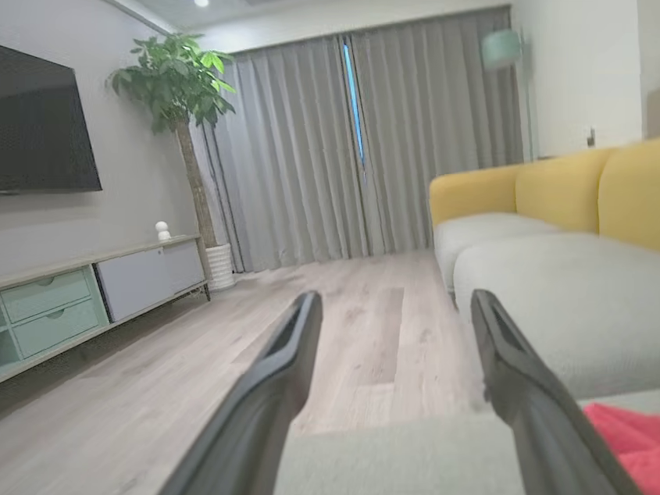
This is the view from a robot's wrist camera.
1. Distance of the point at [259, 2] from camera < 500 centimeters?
yes
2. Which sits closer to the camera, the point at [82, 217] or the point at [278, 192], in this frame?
point at [82, 217]
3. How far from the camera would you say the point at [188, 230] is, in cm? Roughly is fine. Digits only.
345
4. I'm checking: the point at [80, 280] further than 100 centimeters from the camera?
yes
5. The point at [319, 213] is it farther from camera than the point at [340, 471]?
yes
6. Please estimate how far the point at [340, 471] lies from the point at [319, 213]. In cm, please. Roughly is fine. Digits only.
350
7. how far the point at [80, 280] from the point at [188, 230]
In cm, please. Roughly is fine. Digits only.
151
